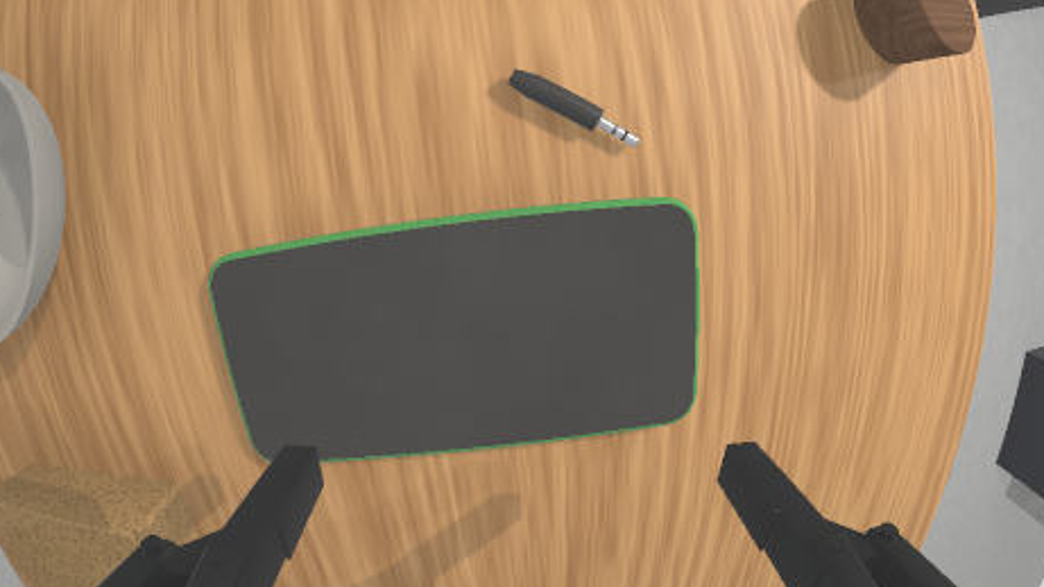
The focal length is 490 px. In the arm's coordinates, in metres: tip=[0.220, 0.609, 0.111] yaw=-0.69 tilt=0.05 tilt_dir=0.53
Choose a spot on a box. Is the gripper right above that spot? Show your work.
Box: at (82, 526)
Where the gripper would land: (515, 399)
Gap right in the image: about -0.166 m
Gap up in the image: about -0.047 m
Image right, in the arm's axes = (cos(yaw), sin(yaw)) = (cos(-0.69), sin(-0.69)) = (0.771, -0.637)
Image up, in the arm's axes = (-sin(yaw), cos(yaw)) = (0.637, 0.771)
Move = gap right * image right + gap up * image up = -0.166 * (0.771, -0.637) + (-0.047) * (0.637, 0.771) = (-0.158, 0.070) m
Target = tip + move = (0.220, 0.609) + (-0.158, 0.070) = (0.062, 0.679) m
Length of the move = sqrt((-0.158)^2 + 0.070^2) = 0.173 m
Lined up (within 0.02 m)? 0.173 >= 0.02, so no
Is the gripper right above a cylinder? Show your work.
Cylinder: at (904, 16)
Where the gripper would land: (515, 399)
Gap right in the image: about 0.134 m
Gap up in the image: about 0.141 m
Image right, in the arm's axes = (cos(yaw), sin(yaw)) = (cos(-0.69), sin(-0.69)) = (0.771, -0.637)
Image up, in the arm's axes = (-sin(yaw), cos(yaw)) = (0.637, 0.771)
Move = gap right * image right + gap up * image up = 0.134 * (0.771, -0.637) + 0.141 * (0.637, 0.771) = (0.193, 0.023) m
Target = tip + move = (0.220, 0.609) + (0.193, 0.023) = (0.413, 0.632) m
Length of the move = sqrt(0.193^2 + 0.023^2) = 0.194 m
Lined up (within 0.02 m)? 0.194 >= 0.02, so no
